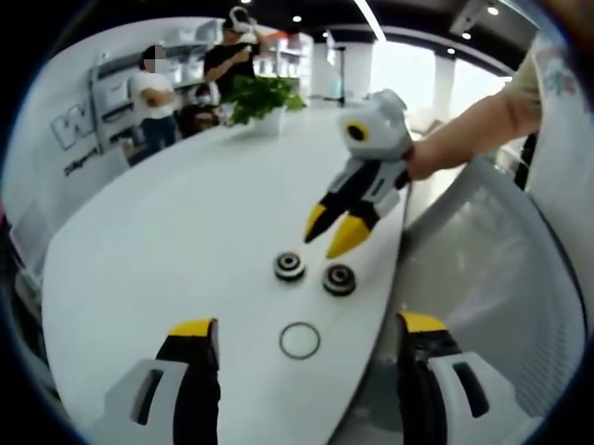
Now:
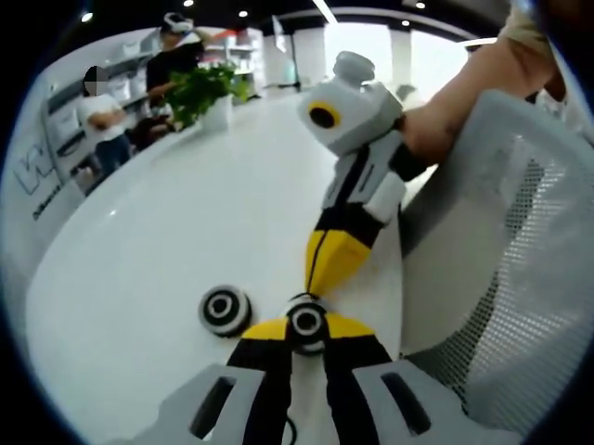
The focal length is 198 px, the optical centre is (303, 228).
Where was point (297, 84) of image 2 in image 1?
[341, 99]
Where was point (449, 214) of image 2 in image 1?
[438, 229]
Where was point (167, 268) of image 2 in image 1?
[243, 235]
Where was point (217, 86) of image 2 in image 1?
[276, 97]
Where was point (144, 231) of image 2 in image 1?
[215, 207]
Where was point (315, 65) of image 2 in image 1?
[360, 80]
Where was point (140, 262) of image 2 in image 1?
[215, 228]
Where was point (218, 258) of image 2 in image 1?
[285, 233]
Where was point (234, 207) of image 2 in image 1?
[295, 202]
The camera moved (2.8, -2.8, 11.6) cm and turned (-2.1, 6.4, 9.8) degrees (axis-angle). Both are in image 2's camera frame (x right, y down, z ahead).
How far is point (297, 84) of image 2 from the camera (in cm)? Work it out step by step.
In image 1: (341, 99)
Lens distortion: too large to triangulate
Depth by eye: about 152.8 cm
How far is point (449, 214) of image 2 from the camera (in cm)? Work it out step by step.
In image 1: (438, 229)
Lens distortion: too large to triangulate
Depth by eye: about 16.1 cm
